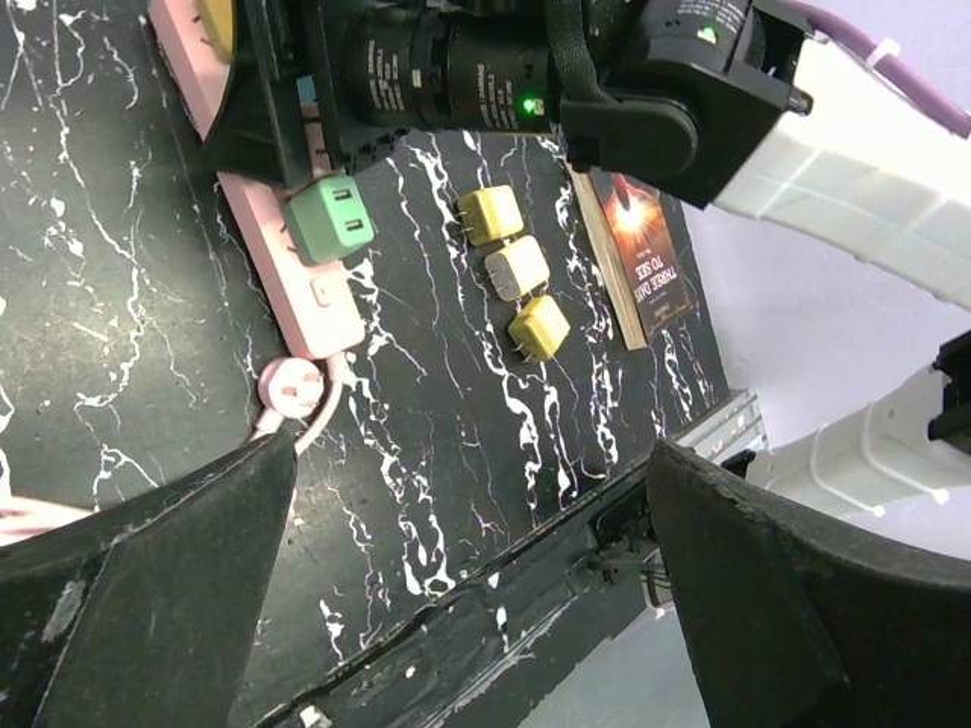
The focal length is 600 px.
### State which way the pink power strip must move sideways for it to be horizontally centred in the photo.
right

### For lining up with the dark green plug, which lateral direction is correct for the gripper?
left

